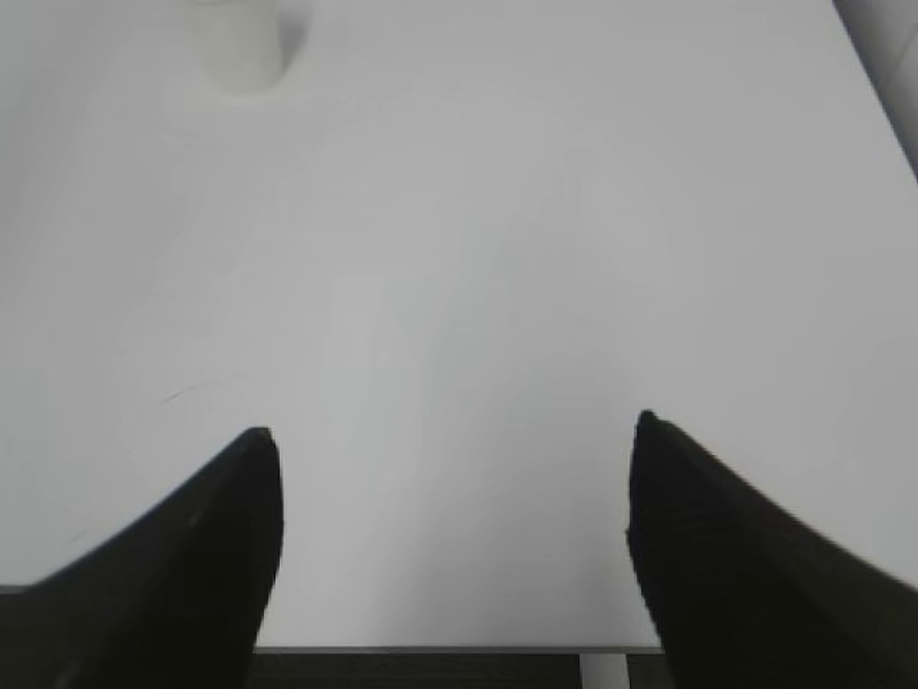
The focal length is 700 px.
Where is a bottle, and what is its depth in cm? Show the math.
Pixel: (234, 32)
Endpoints: (195, 48), (278, 40)
Size in pixels = √((278 − 195)² + (48 − 40)²) = 83 px
True size ≈ 5.8 cm
Depth = focal length × true size ÷ size in pixels = 700 × 5.8 ÷ 83 = 48.9 cm
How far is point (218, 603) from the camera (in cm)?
9.0
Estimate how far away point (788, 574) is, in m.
0.08
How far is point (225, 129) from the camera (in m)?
0.48
